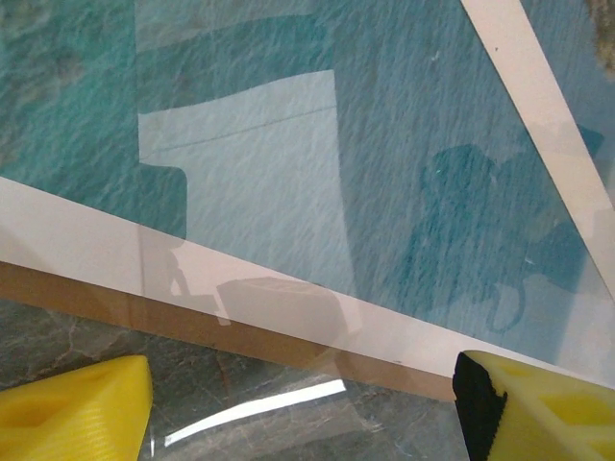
**Question:** Quick one: is the brown board near (241, 334) leftward of the tool tip? (yes/no)
**Answer:** Yes.

**Question:** Ignoring left-right and up-down, how far ahead of the fingers along the gripper's axis is the brown board near (241, 334)? Use m. Round it.
**Answer:** 0.01 m.

